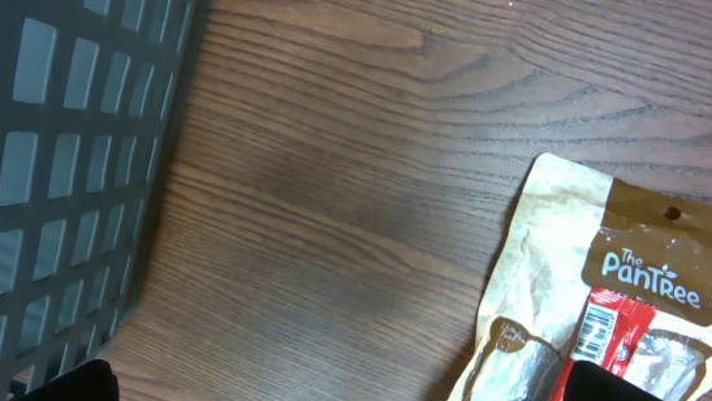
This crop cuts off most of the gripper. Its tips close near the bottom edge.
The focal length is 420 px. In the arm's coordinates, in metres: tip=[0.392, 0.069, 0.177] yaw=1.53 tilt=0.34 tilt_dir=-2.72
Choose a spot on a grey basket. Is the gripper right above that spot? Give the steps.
Grey basket: at (47, 76)
Spot straight below the gripper: (375, 247)
Offset right in the image: about -0.101 m
Offset up in the image: about 0.078 m
Image right, in the arm's axes = (cos(yaw), sin(yaw)) = (cos(1.53), sin(1.53)) = (0.041, 0.999)
Image up, in the arm's axes = (-sin(yaw), cos(yaw)) = (-0.999, 0.041)
Move = offset right * image right + offset up * image up = -0.101 * (0.041, 0.999) + 0.078 * (-0.999, 0.041) = (-0.082, -0.098) m
Goal = tip + move = (0.392, 0.069) + (-0.082, -0.098) = (0.310, -0.029) m
Length of the move = sqrt((-0.082)^2 + (-0.098)^2) = 0.128 m
Lined up (within 0.02 m)? 0.128 >= 0.02, so no
